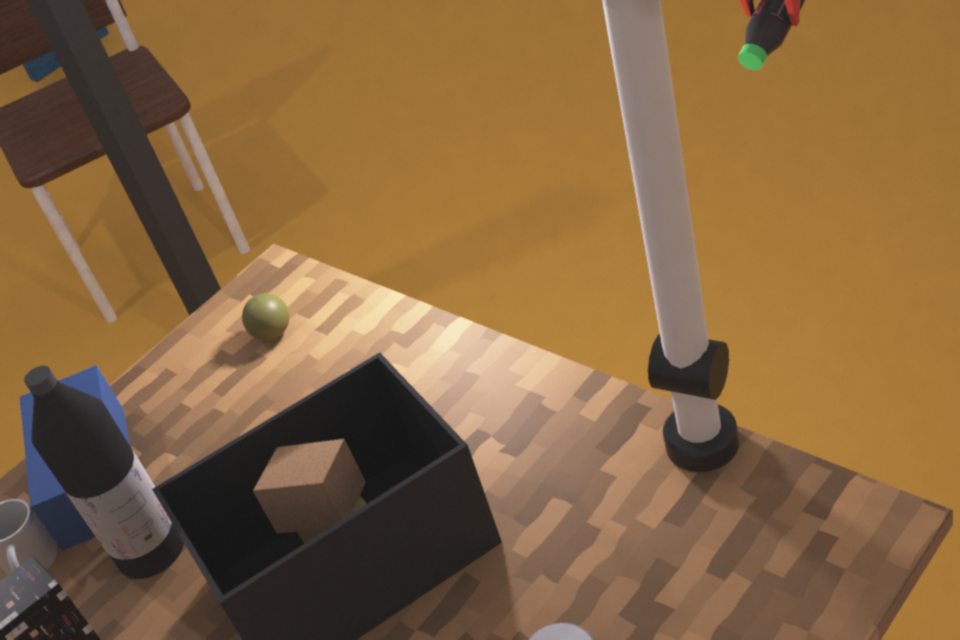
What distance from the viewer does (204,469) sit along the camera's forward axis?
143.5 cm

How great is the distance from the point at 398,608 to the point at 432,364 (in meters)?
0.391

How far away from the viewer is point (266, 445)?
1466mm

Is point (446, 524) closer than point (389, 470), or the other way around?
point (446, 524)

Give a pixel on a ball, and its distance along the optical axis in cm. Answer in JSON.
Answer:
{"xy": [265, 316], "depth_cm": 178.4}

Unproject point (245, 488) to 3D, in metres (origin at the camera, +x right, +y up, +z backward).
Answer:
(-0.272, -0.195, -1.481)

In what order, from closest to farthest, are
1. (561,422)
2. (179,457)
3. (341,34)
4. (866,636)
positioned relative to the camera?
(866,636), (561,422), (179,457), (341,34)

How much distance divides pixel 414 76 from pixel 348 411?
2.438 meters

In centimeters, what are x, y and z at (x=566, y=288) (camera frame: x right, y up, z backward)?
(19.9, 7.2, -294.0)

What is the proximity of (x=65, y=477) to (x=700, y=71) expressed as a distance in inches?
96.57

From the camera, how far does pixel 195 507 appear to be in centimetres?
145.4

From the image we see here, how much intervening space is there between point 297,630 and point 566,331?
1559 millimetres

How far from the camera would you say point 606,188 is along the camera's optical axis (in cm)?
318.3

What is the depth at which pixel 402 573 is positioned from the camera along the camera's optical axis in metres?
1.400

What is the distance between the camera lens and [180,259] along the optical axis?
2785mm

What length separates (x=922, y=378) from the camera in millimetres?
2502

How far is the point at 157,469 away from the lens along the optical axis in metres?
1.688

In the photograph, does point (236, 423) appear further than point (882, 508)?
Yes
